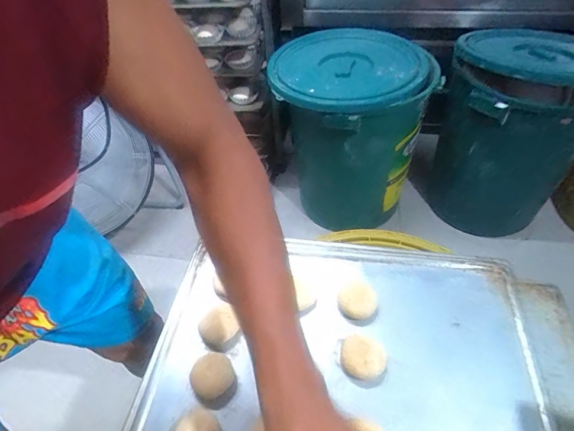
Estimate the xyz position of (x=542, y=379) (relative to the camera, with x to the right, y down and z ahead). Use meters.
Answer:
(0.297, 0.191, 0.437)

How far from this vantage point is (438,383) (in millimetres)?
441

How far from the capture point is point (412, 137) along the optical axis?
1.044 m

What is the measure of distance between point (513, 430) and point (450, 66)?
0.942 meters

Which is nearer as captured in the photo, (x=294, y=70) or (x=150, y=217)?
(x=294, y=70)

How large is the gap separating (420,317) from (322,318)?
12.9cm

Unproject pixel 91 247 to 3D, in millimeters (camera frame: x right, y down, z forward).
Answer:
(-273, 45, 526)

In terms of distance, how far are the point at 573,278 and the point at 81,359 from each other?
56.50 inches

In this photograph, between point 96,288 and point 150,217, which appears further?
point 150,217

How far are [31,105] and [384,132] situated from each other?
2.903 ft

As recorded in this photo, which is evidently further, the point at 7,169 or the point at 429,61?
the point at 429,61

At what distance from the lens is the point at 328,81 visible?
94.9 cm

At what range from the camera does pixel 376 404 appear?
429 mm

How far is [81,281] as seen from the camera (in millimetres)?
522

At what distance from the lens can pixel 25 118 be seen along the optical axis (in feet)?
0.698

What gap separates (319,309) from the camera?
50.9cm

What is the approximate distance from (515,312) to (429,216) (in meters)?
0.959

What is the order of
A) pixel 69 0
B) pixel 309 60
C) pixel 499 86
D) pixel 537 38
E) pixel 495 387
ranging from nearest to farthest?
pixel 69 0 < pixel 495 387 < pixel 537 38 < pixel 499 86 < pixel 309 60

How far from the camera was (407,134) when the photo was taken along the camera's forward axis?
102.3 cm

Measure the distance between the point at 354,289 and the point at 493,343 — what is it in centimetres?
17.8

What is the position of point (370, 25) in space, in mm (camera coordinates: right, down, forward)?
(251, -575, 1136)

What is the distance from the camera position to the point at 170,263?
127.0cm

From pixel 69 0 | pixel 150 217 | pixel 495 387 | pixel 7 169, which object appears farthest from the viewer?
pixel 150 217
